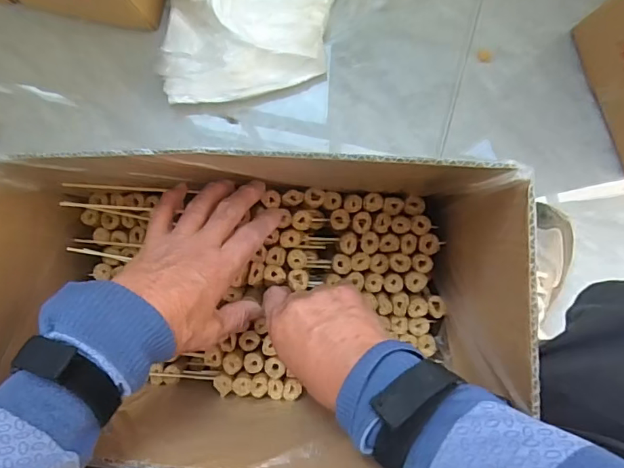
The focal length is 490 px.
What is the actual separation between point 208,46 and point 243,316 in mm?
370

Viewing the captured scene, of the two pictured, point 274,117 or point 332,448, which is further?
point 274,117

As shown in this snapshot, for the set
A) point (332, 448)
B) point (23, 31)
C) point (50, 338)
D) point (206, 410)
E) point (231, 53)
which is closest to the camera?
point (50, 338)

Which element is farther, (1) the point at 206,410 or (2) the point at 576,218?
(2) the point at 576,218

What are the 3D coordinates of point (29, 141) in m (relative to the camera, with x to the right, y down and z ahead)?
(-0.381, -0.126, 0.632)

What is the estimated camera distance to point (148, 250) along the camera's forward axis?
36.9cm

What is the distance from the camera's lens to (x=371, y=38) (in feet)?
2.110

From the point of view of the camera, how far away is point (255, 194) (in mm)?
399

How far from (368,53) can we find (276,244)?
1.070ft

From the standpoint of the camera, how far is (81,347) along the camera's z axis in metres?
0.275

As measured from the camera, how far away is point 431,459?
0.271 metres

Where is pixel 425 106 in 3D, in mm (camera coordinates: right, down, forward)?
(141, -159, 646)

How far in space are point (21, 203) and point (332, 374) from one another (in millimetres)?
283

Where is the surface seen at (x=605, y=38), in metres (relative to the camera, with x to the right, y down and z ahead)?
(0.308, -0.206, 0.569)

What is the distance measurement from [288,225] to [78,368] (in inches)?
8.89

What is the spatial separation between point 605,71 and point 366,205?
32.9cm

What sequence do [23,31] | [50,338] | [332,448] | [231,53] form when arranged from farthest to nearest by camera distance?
[23,31] → [231,53] → [332,448] → [50,338]

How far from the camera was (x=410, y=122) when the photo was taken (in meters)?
0.650

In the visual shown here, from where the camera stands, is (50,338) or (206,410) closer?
(50,338)

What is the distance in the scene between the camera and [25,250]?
38.2 centimetres

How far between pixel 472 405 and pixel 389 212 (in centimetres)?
22.9

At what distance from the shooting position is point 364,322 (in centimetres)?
35.4

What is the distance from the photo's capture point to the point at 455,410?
27.8cm
